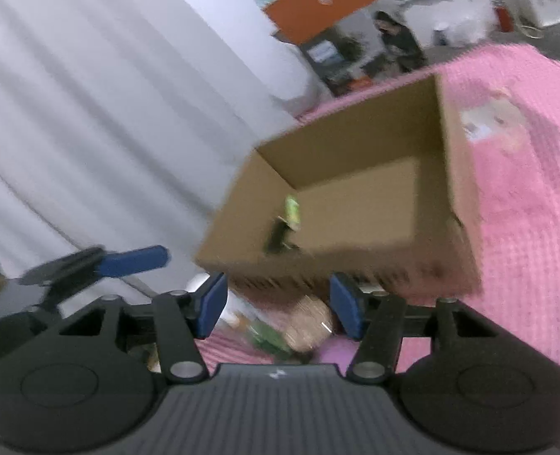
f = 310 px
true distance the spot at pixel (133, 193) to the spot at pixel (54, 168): 37.3cm
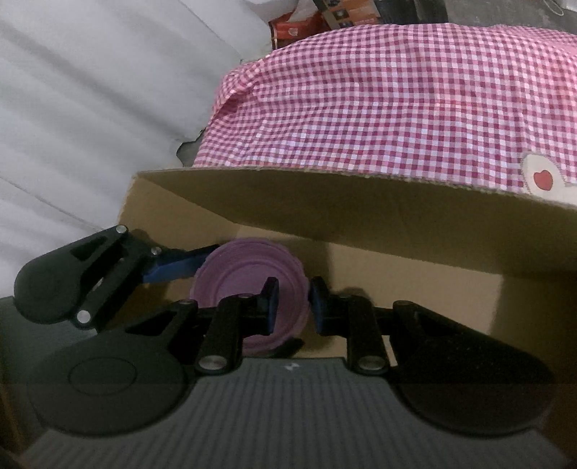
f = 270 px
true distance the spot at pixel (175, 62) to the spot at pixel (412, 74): 108.7cm
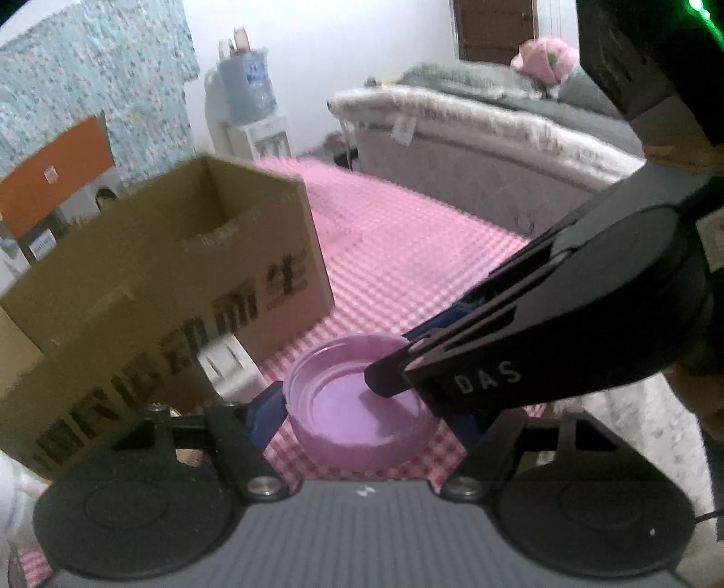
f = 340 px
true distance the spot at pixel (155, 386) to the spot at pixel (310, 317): 12.6cm
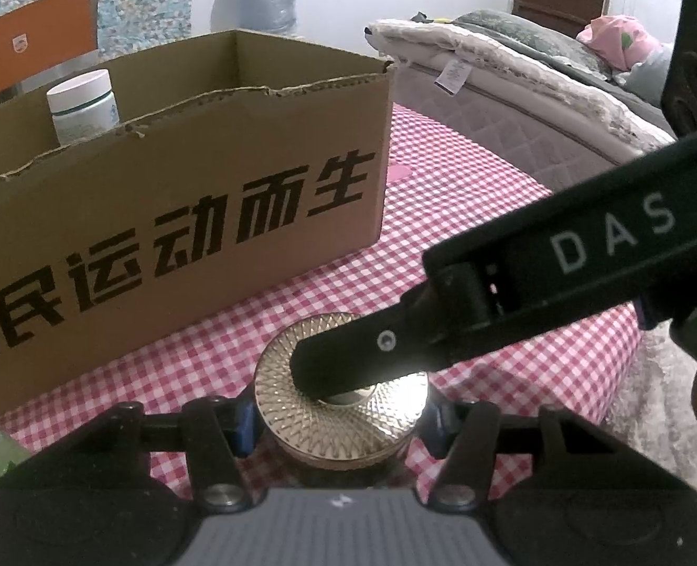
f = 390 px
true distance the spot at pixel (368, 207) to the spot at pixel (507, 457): 14.7cm
